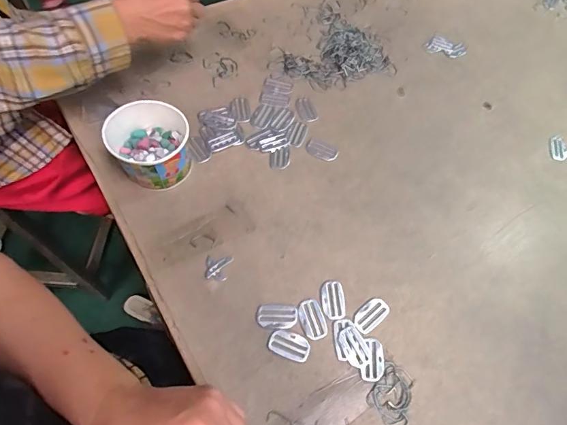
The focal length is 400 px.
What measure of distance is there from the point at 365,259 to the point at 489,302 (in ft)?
0.541

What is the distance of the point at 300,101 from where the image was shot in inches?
24.18

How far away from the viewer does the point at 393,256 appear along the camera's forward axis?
496mm

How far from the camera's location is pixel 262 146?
1.869 ft

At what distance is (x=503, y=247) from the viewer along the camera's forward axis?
50.6 centimetres

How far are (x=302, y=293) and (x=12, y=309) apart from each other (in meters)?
0.271

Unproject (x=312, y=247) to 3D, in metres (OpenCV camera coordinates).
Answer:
(0.038, 0.045, 0.503)

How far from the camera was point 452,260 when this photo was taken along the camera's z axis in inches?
19.48

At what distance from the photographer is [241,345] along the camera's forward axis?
441 mm

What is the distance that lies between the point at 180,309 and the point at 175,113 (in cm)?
24.4

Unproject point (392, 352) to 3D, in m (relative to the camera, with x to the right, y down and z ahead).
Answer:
(0.125, 0.160, 0.443)

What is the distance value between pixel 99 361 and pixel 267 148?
34.0 cm

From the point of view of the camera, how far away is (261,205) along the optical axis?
526 mm

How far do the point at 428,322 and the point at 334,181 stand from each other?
0.222m

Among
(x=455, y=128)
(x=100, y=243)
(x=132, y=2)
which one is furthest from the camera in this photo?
(x=100, y=243)

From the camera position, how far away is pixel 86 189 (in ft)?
2.310

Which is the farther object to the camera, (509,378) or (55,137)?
(55,137)

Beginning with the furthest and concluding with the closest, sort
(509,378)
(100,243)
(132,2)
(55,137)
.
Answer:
(100,243) → (55,137) → (132,2) → (509,378)

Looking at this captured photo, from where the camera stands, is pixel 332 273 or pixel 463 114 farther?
pixel 463 114

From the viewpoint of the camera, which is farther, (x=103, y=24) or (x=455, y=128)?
(x=455, y=128)

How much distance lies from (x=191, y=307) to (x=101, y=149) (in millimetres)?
254

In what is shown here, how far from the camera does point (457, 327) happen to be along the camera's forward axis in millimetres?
460

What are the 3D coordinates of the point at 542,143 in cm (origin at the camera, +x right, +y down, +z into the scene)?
(42.5, -11.2, 60.6)
